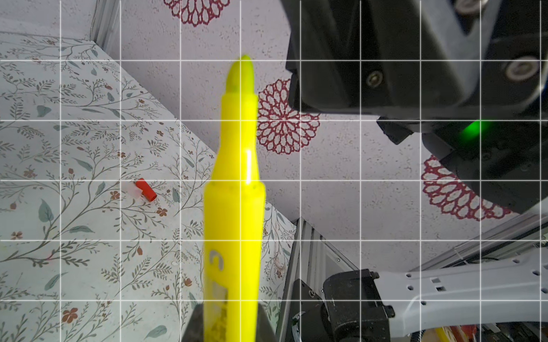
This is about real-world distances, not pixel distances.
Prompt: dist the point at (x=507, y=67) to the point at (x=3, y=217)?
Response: 39.6 cm

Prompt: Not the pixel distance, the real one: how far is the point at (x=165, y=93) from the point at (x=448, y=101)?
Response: 68.0 cm

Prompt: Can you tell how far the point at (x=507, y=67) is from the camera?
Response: 8.8 cm

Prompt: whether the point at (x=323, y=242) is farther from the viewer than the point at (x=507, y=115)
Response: Yep

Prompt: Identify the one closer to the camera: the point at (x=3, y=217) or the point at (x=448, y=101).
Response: The point at (x=448, y=101)

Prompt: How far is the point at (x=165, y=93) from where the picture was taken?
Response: 63.3 cm

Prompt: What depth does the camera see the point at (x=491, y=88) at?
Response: 9.0 cm

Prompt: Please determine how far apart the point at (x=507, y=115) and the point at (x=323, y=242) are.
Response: 60.7 cm

